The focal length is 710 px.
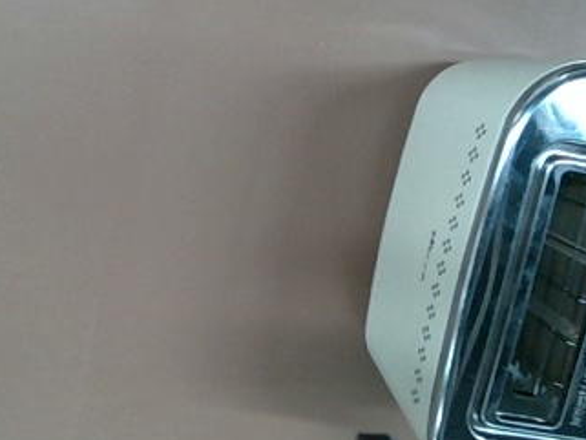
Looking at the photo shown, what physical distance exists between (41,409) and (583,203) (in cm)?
42.0

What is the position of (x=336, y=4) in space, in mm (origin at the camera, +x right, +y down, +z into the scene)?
(31, -156, 513)

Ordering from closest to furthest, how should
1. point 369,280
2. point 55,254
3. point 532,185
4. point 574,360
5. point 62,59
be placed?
point 532,185
point 574,360
point 62,59
point 55,254
point 369,280

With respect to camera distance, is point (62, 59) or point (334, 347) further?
point (334, 347)

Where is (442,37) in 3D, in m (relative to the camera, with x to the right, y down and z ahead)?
(0.108, -0.134, 0.529)

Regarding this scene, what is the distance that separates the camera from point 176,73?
0.507 meters

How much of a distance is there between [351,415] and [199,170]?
235 mm

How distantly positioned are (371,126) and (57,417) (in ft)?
1.107

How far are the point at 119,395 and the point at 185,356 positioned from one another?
62 mm

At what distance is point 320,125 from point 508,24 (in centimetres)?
15.5

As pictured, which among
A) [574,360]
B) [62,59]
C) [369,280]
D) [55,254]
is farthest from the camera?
[369,280]

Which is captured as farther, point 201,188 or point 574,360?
point 201,188

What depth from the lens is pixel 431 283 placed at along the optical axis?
1.398 ft

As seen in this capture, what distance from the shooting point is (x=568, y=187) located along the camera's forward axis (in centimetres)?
40.6

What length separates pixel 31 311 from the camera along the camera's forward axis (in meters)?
0.533

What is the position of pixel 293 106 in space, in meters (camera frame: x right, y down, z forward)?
(-0.001, -0.084, 0.525)

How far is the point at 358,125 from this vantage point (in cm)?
53.5

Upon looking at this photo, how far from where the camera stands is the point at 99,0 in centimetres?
48.8

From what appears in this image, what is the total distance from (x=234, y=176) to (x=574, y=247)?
0.237 m

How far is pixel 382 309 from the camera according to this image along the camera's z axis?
0.511 metres

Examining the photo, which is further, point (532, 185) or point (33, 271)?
point (33, 271)

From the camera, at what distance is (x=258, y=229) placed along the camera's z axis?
0.543m

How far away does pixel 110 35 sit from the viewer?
49.5 centimetres
